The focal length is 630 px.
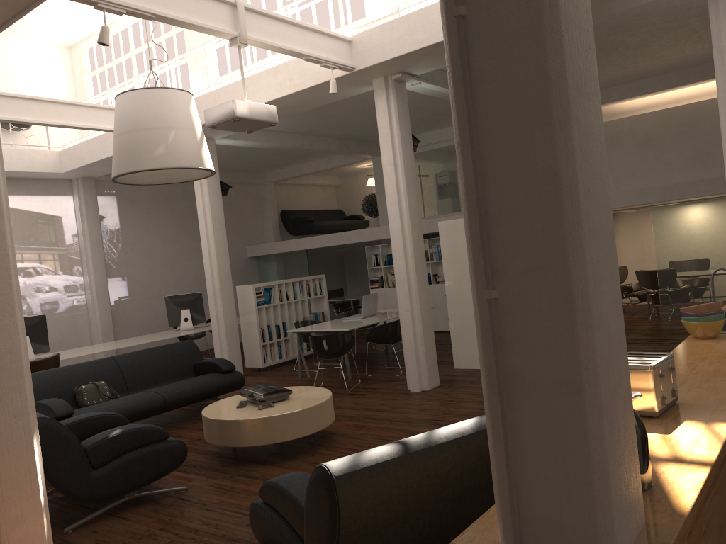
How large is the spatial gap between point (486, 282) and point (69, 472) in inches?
202

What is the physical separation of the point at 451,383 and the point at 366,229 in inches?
302

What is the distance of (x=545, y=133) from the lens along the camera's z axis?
1.97 m

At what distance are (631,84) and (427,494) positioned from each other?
12556mm

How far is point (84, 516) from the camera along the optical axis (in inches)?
244

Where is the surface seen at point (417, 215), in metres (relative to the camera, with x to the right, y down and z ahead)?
(0.87, -0.90, 10.07)

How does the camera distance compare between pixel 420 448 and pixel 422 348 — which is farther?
pixel 422 348

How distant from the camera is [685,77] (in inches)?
511

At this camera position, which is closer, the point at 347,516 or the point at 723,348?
the point at 347,516

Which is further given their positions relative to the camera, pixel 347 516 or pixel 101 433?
pixel 101 433

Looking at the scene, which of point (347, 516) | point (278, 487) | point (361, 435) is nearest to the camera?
point (347, 516)

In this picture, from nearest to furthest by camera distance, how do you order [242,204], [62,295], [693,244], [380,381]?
[380,381]
[693,244]
[62,295]
[242,204]

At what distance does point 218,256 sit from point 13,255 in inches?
299

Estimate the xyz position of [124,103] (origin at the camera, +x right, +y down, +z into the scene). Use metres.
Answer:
(-3.12, -2.20, 8.22)

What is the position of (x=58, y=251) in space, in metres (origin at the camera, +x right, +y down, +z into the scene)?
(-7.47, -0.50, 15.43)

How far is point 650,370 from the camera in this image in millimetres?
3435

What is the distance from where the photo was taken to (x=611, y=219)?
221 centimetres

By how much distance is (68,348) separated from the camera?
608 inches

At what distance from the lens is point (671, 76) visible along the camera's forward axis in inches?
518

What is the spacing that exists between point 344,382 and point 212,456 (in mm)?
3245

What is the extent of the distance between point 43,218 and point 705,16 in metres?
14.4

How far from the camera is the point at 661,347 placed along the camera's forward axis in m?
11.3

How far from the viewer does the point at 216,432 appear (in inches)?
286
